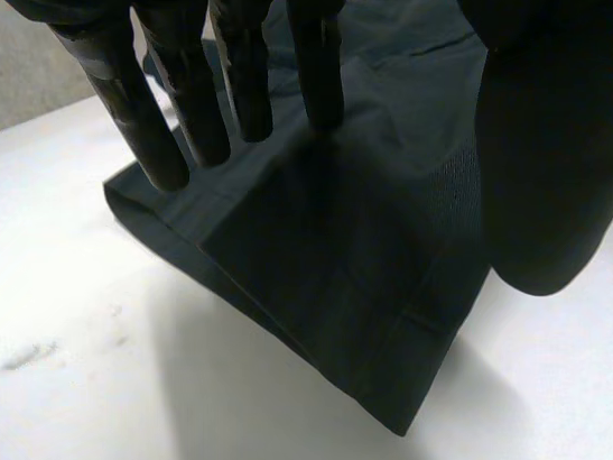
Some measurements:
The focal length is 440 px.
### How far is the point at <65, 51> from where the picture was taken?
65.0 cm

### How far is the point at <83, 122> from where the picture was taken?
61.5 cm

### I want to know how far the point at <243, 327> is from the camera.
31.6 cm

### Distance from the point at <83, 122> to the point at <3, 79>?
14.0 cm

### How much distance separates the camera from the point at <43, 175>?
52.5 cm

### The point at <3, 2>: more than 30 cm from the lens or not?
Yes

